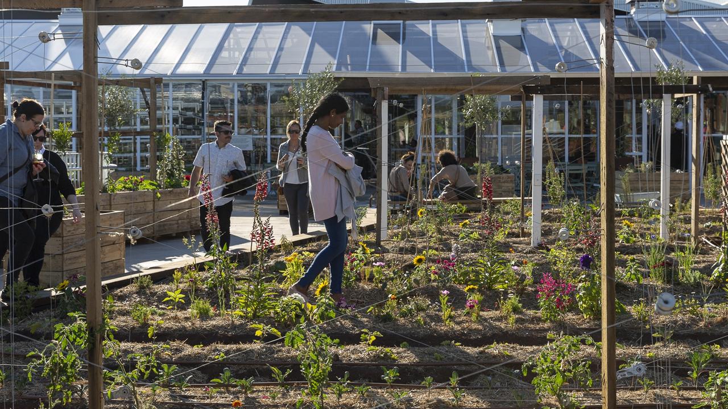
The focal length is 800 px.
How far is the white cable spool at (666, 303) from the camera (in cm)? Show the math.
Edges: (665, 292), (665, 314)
Actual size ~ 8.8 cm
Size in pixels = 314 - 292 = 22 px
Depth = focal length * actual size / size in pixels = 800 * 8.8 / 22 = 320.0 cm
